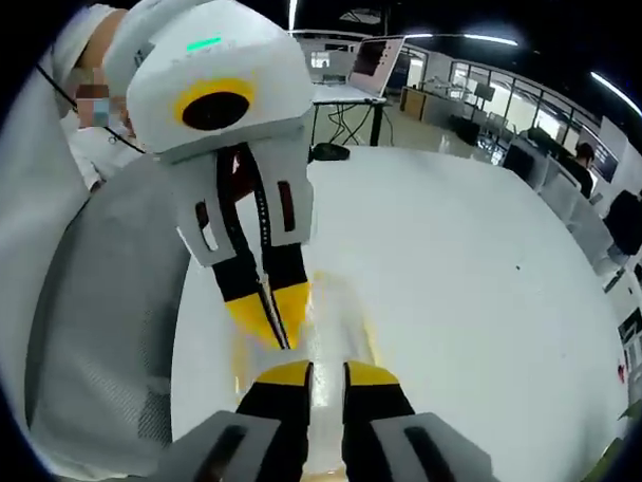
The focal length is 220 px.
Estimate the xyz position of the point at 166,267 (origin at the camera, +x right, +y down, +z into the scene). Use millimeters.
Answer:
(-236, 38, 278)

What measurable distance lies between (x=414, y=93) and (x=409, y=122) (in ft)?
2.518

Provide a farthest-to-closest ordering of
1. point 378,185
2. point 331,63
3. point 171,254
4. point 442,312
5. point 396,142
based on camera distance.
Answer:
point 331,63
point 396,142
point 378,185
point 171,254
point 442,312

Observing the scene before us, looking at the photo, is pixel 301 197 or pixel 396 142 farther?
pixel 396 142

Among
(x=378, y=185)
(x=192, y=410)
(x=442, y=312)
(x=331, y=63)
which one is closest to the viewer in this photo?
(x=192, y=410)

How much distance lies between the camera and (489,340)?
22.2cm

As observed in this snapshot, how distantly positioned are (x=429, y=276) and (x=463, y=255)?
9.9cm

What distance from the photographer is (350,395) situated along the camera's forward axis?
0.249 ft

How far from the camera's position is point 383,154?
23.52 inches

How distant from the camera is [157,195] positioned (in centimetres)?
29.3

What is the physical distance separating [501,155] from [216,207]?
546.8 cm

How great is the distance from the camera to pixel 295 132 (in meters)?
0.105

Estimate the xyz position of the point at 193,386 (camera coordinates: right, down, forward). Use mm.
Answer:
(-143, 159, 178)

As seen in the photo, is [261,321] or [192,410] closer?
[261,321]

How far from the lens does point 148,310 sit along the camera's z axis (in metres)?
0.224

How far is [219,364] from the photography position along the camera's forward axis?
20.2cm

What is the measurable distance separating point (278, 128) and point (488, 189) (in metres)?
0.696

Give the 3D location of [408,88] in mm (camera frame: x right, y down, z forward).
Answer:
(1943, -3495, 3885)

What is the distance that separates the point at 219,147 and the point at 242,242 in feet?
0.174

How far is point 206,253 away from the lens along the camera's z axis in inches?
4.48

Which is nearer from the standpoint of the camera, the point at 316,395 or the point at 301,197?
the point at 301,197

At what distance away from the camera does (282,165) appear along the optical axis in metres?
0.110

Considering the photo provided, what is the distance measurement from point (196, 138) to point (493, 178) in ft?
2.895
